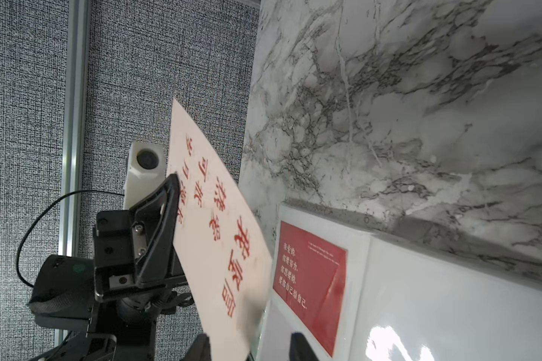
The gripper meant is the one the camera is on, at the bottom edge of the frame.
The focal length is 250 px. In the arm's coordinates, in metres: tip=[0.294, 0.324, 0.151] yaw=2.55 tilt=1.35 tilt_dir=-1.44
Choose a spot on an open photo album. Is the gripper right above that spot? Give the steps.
Open photo album: pixel (484, 338)
Where the gripper would land: (480, 340)
Gap right in the picture ~ 0.002 m
Gap up in the picture ~ 0.001 m
Picture right, in the arm's axes = (cos(yaw), sin(yaw)) = (cos(2.55), sin(2.55)) = (-0.830, 0.558)
Picture up, in the arm's axes = (-sin(yaw), cos(yaw)) = (-0.558, -0.830)
Move = gap right * picture right + gap up * picture up = 0.002 * (-0.830, 0.558) + 0.001 * (-0.558, -0.830) = (-0.002, 0.000) m
Goal = tip + move = (0.294, 0.324) + (-0.002, 0.000) = (0.292, 0.324) m
Length of the move = sqrt((-0.002)**2 + 0.000**2) = 0.002 m
Lined up (within 0.02 m)? 0.002 < 0.02, so yes
